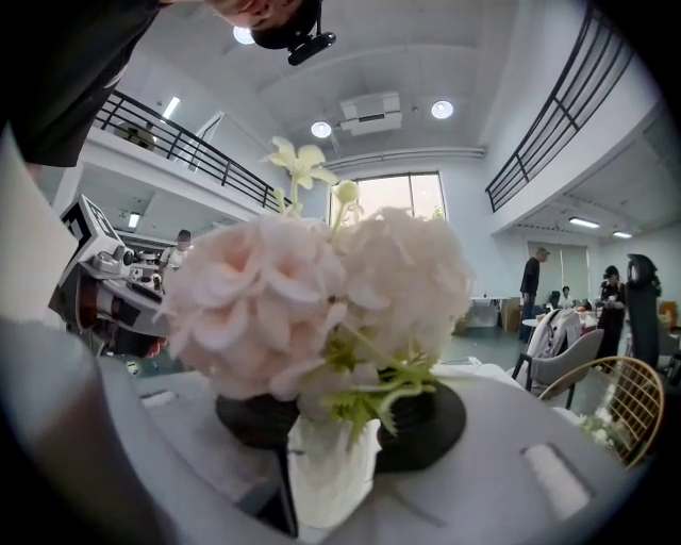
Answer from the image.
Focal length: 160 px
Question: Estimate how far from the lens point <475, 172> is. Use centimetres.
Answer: 347.6 cm or so.

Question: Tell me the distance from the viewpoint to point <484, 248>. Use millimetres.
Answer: Depth: 3391 mm.

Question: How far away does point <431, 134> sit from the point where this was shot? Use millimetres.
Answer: 3704 mm from the camera.

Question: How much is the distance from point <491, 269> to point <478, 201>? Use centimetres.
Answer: Around 190.8 cm.

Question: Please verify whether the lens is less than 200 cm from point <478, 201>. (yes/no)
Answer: no

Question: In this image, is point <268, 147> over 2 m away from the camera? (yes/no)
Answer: yes

